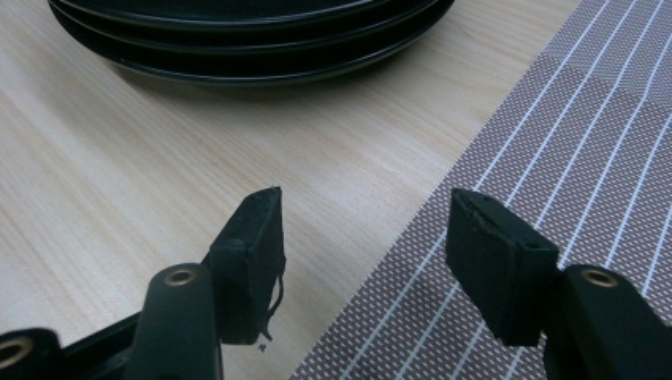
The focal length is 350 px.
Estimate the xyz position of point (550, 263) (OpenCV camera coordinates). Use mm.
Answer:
(41, 14, 66)

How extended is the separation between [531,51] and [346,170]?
0.419ft

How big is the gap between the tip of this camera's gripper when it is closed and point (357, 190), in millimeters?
24

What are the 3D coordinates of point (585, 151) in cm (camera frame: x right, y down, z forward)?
(10.8, -1.7, 14.8)

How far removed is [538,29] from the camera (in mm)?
193

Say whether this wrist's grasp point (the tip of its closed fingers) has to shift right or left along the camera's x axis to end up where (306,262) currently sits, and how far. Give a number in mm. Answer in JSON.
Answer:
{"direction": "left", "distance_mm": 19}

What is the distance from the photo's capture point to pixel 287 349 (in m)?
0.106

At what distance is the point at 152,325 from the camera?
0.053 metres

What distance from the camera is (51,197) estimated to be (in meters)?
0.132

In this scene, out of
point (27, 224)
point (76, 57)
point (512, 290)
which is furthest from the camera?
point (76, 57)

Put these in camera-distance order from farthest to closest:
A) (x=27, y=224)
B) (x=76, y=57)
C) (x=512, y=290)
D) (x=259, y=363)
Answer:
(x=76, y=57) > (x=27, y=224) > (x=259, y=363) > (x=512, y=290)

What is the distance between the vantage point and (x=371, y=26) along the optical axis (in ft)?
0.420

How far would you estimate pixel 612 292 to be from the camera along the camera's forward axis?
0.197 feet

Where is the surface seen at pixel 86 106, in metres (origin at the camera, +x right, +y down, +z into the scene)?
(-0.115, -0.038, 0.157)

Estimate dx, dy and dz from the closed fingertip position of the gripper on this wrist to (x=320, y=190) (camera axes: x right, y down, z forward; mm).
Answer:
(-14, -6, 23)

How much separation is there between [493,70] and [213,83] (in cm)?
13.6

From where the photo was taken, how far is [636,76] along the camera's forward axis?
0.172 meters

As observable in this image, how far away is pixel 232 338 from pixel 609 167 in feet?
0.523

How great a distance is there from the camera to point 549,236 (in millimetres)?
126

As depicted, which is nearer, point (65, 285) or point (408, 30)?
point (65, 285)

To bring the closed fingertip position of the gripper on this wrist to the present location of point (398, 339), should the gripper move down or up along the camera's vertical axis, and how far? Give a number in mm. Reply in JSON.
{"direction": "down", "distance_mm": 40}

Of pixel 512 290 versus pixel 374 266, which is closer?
pixel 512 290

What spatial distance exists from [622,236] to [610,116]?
0.064m

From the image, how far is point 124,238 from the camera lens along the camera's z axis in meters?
0.124

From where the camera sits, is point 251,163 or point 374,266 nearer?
point 374,266

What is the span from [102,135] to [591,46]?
0.248m

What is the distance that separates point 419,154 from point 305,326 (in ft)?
0.270
